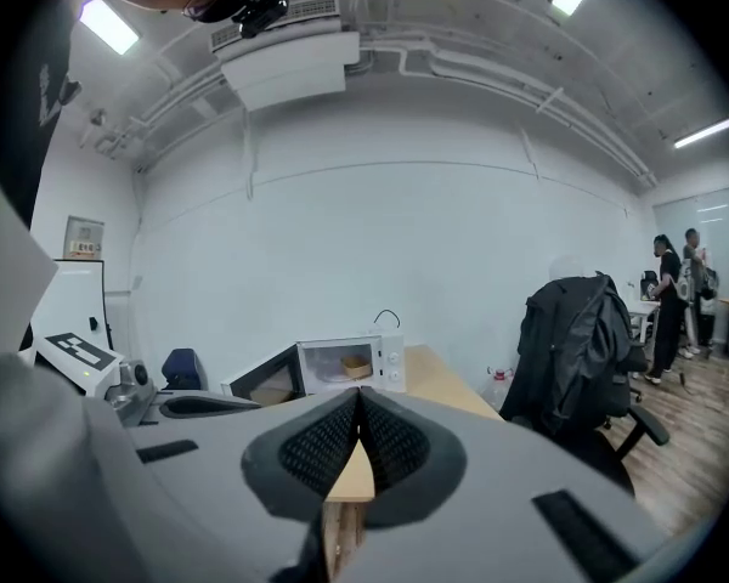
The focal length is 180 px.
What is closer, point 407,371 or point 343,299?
point 407,371

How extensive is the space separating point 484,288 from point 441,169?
0.95m

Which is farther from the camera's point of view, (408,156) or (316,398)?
(408,156)

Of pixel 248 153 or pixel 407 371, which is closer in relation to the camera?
pixel 407 371

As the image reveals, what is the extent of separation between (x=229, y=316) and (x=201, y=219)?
2.844 ft

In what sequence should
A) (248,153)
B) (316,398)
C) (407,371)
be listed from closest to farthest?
(316,398), (407,371), (248,153)

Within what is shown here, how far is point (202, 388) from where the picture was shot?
3.966 feet

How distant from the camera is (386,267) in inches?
47.56

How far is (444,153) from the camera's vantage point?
3.894ft

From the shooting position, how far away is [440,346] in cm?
122.5

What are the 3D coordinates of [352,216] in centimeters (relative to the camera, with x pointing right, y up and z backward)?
(-7.8, 50.9, -119.7)

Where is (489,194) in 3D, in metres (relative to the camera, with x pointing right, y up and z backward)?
(0.983, 0.767, -1.197)

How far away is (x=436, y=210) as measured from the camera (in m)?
1.20

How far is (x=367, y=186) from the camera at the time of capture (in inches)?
46.94

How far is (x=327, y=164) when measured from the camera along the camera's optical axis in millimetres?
1184

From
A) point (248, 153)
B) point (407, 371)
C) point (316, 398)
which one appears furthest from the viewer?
point (248, 153)

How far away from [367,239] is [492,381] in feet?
4.42

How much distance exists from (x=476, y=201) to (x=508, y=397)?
4.322ft

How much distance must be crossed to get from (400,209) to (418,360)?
984 millimetres

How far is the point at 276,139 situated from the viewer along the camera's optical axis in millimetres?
1172

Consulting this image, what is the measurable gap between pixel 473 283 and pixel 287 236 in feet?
4.46

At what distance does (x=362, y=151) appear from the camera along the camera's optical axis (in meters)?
1.18

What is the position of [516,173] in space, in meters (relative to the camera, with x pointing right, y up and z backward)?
(1.354, 1.058, -1.188)
